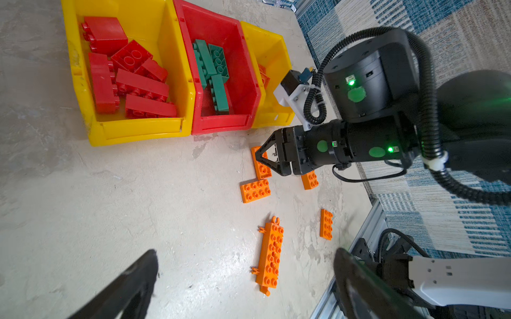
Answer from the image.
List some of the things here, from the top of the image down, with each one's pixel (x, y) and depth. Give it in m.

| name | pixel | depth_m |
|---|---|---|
| yellow plastic bin | [154, 24] | 0.275 |
| red toy brick | [105, 35] | 0.236 |
| green toy brick | [200, 45] | 0.321 |
| yellow plastic bin | [268, 49] | 0.415 |
| green toy brick | [217, 54] | 0.354 |
| red toy brick | [130, 58] | 0.256 |
| red toy brick | [150, 68] | 0.259 |
| red toy brick | [128, 83] | 0.238 |
| green toy brick | [216, 83] | 0.322 |
| red plastic bin | [243, 92] | 0.335 |
| red toy brick | [107, 101] | 0.220 |
| red toy brick | [136, 107] | 0.237 |

